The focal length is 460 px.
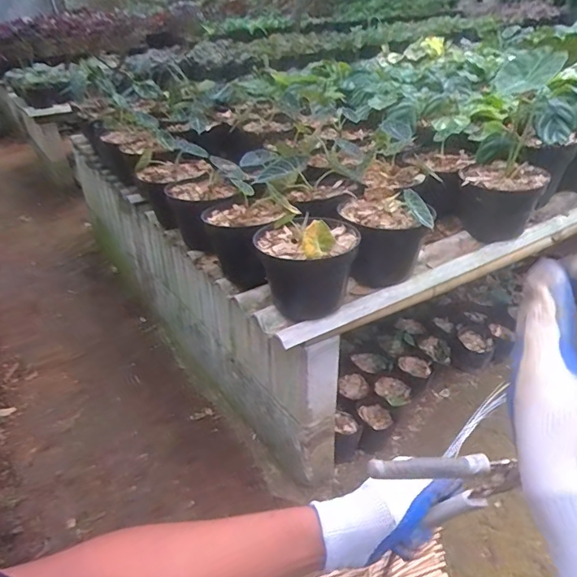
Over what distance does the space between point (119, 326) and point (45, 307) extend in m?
0.302

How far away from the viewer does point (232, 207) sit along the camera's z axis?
0.935m

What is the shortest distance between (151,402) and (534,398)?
116.8cm

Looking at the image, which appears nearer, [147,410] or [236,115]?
[147,410]

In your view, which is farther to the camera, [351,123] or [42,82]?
[42,82]

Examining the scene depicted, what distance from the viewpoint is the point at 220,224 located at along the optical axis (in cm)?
84.8

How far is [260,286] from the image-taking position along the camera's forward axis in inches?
33.95

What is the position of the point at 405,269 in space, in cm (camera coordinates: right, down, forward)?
(21.7, -3.5, 86.1)

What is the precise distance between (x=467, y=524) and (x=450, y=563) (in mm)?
96

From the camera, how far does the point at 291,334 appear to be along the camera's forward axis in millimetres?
744

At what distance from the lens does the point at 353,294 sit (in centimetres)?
86.2

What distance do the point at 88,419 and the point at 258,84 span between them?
1266 mm

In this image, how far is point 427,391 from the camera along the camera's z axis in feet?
3.904

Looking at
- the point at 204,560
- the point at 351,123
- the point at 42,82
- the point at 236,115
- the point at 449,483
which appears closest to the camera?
the point at 204,560

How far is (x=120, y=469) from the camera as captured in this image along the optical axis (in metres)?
1.050

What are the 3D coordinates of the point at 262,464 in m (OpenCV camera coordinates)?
(-0.059, 0.404, 1.063)

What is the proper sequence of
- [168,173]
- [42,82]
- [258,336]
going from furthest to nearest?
[42,82]
[168,173]
[258,336]

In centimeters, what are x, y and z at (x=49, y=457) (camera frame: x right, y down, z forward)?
(-55.8, 39.4, 108.3)

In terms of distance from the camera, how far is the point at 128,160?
1165mm

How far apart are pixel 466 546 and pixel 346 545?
0.634 m

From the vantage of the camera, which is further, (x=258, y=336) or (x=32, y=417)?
(x=32, y=417)

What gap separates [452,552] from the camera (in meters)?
0.883

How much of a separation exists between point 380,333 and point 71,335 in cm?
97.5
